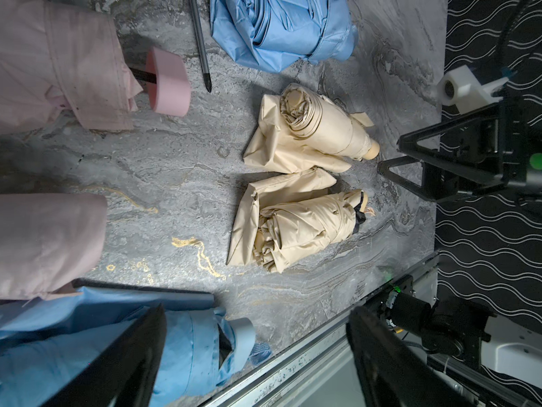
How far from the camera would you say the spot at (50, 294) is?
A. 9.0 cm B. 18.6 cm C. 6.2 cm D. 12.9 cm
D
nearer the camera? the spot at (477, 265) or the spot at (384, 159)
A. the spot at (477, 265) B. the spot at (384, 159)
B
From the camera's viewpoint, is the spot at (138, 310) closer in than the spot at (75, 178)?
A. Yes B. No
B
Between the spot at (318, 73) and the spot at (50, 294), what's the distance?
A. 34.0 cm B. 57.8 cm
A
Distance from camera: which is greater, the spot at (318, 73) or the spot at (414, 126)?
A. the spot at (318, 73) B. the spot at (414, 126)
B
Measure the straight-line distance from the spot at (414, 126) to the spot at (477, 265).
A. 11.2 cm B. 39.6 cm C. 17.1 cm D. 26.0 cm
B
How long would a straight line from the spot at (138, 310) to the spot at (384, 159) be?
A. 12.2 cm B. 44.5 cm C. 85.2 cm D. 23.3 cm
B
